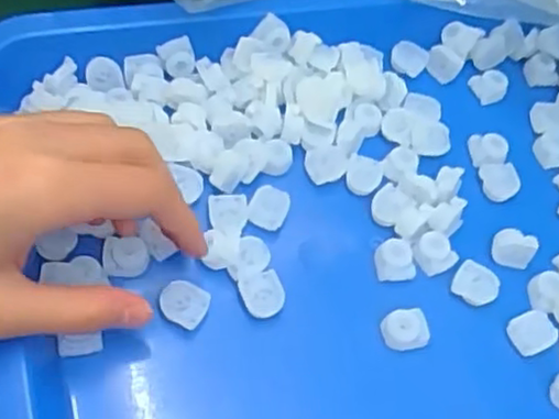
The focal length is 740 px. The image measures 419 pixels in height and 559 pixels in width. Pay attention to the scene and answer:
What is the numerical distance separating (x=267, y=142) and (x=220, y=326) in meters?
0.093

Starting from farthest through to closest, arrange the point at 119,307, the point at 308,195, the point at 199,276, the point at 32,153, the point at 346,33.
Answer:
the point at 346,33 > the point at 308,195 > the point at 199,276 > the point at 119,307 > the point at 32,153

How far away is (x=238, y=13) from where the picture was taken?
35.4cm

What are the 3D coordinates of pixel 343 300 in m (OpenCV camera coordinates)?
(0.027, 0.039, 0.317)

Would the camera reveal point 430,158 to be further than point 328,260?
Yes

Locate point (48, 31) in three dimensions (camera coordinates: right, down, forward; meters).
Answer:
(-0.103, -0.080, 0.329)

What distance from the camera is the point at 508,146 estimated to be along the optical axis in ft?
1.227

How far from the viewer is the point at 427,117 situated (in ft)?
1.215

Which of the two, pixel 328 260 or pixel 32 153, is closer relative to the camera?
pixel 32 153

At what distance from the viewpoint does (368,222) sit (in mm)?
338

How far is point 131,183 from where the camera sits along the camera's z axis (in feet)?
0.828

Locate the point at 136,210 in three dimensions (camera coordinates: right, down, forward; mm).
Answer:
(-49, 0, 256)

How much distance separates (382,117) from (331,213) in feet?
0.201

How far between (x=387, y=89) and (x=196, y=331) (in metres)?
0.160

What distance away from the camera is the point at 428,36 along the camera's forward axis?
396mm

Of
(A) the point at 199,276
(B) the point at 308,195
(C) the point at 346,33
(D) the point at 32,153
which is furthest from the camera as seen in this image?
(C) the point at 346,33

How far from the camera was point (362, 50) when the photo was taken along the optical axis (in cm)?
38.0

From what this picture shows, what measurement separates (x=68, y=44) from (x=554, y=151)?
9.51 inches

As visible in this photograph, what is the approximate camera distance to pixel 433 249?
0.331 meters

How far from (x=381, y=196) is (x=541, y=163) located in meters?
0.093

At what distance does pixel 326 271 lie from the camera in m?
0.323

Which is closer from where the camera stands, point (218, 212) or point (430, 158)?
point (218, 212)

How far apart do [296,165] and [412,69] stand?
0.310ft
